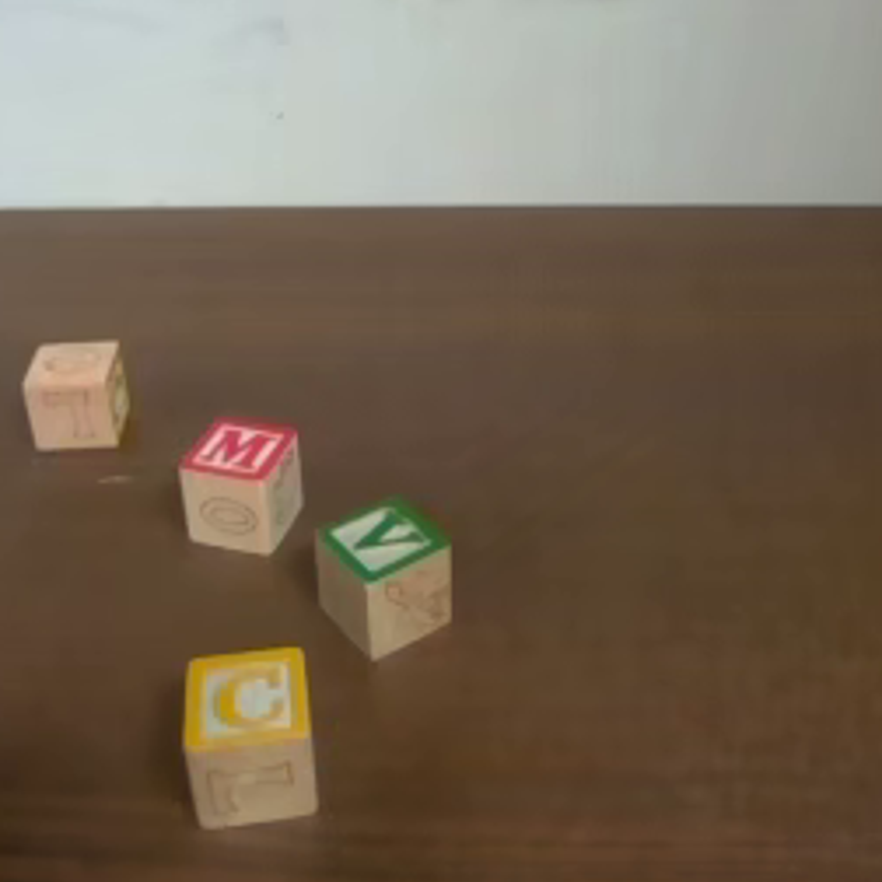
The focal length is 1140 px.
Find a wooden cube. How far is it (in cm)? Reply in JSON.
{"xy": [253, 778], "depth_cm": 28.2}
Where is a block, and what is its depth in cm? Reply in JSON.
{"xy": [246, 467], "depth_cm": 36.9}
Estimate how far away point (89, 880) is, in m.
0.274
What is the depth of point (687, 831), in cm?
28.4
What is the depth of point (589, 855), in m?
0.279
